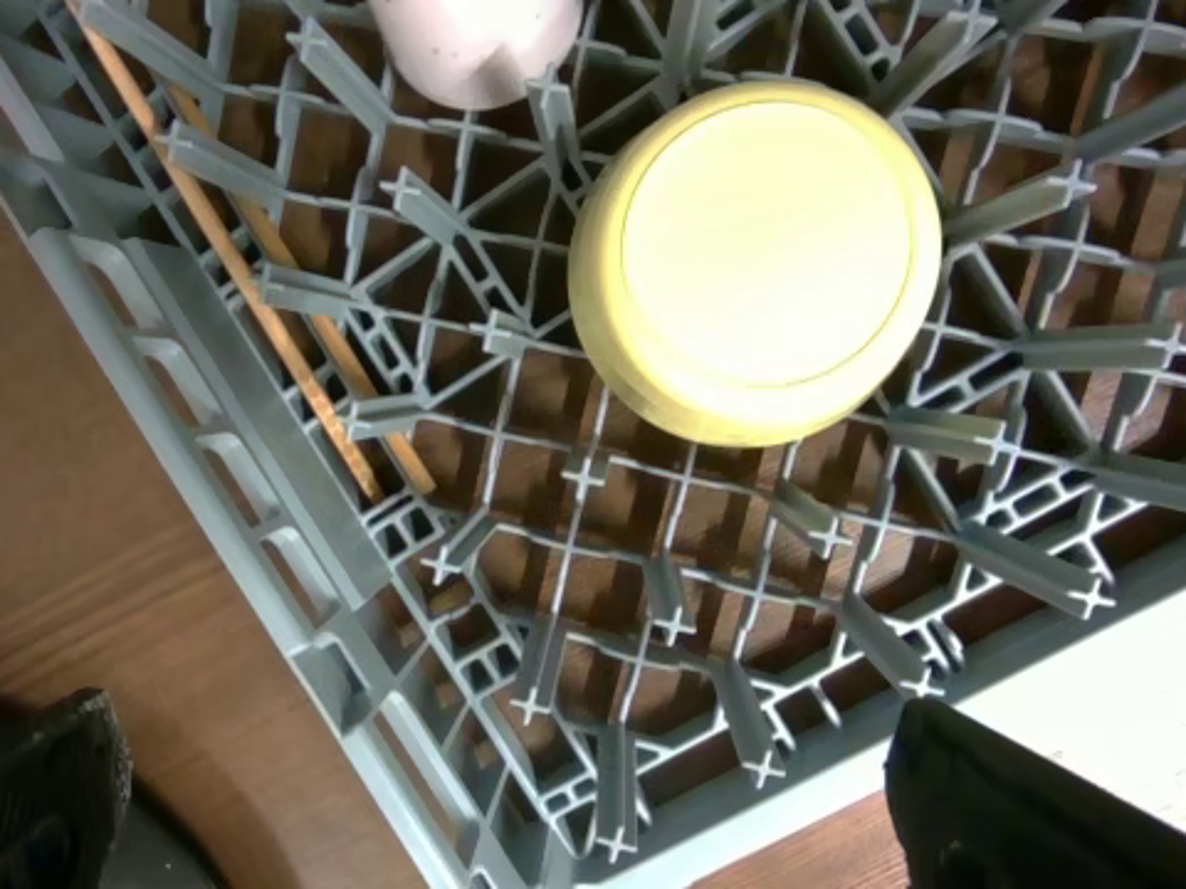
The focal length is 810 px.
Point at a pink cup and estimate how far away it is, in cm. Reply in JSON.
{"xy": [468, 45], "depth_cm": 26.2}
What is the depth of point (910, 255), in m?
0.225
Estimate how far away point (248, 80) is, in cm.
34.1
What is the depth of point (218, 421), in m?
0.287
